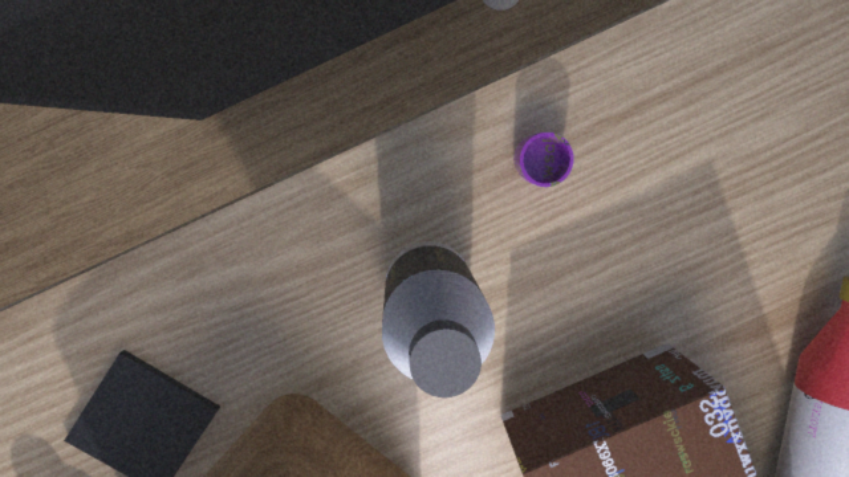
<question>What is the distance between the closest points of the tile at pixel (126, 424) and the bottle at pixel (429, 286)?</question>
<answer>13.1cm</answer>
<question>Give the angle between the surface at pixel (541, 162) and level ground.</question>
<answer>0°</answer>
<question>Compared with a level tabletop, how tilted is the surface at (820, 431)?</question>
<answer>60°</answer>
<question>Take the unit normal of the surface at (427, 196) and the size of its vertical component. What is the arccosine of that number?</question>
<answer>0°</answer>
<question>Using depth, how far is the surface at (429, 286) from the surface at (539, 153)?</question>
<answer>13.4cm</answer>
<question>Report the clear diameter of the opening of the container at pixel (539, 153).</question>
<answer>2.8cm</answer>
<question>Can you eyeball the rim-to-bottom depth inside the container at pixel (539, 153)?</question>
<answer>1.9cm</answer>
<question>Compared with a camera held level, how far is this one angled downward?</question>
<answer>80°</answer>
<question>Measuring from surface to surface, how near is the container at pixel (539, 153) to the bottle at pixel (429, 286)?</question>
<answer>6.1cm</answer>
